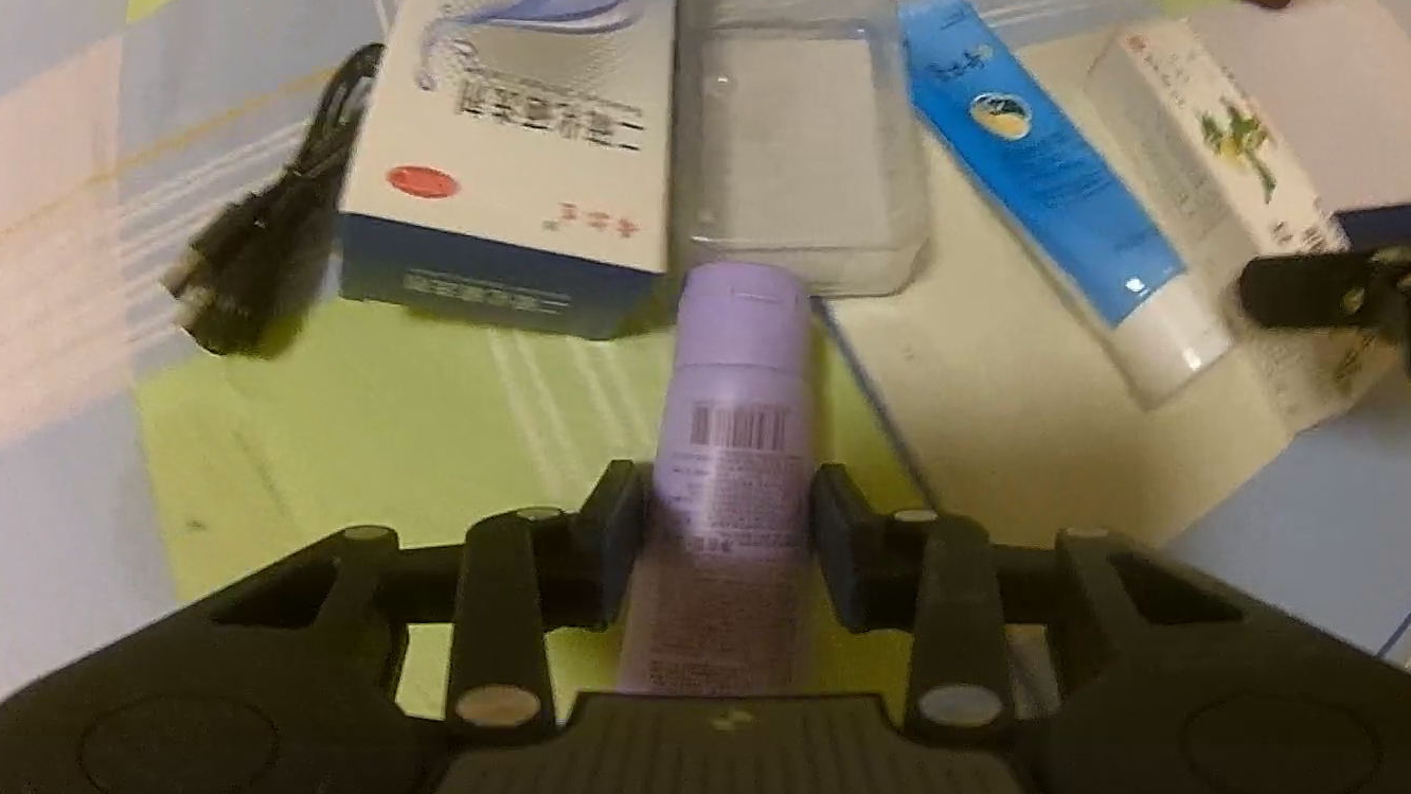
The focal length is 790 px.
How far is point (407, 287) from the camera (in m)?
0.155
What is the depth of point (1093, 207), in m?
0.186
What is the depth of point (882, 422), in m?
0.181
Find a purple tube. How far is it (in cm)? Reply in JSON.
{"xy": [726, 566], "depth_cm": 13.1}
